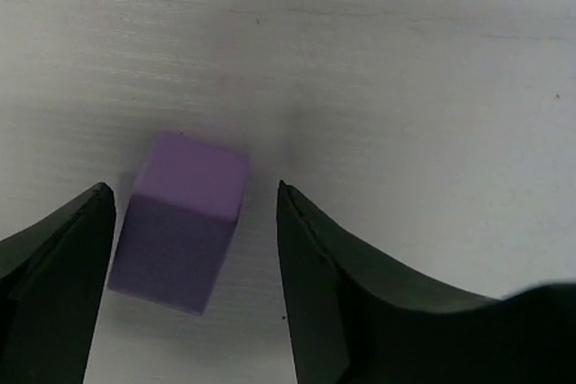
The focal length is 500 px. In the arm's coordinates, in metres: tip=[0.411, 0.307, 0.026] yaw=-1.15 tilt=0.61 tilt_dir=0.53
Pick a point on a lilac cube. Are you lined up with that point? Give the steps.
Lilac cube: at (184, 222)
Where the gripper would land, going straight down: (195, 197)
Error right in the image ≈ 0.000 m
Error up in the image ≈ -0.001 m
Image right, in the arm's axes = (cos(yaw), sin(yaw)) = (cos(-1.15), sin(-1.15)) = (0.408, -0.913)
Image up, in the arm's axes = (-sin(yaw), cos(yaw)) = (0.913, 0.408)
Move = error right · image right + error up · image up = 0.000 · (0.408, -0.913) + (-0.001) · (0.913, 0.408) = (-0.001, 0.000) m
Goal = tip + move = (0.411, 0.307) + (-0.001, 0.000) = (0.410, 0.307) m
Length of the move = √((-0.001)² + 0.000²) = 0.001 m
Lined up (within 0.02 m)? 0.001 < 0.02, so yes
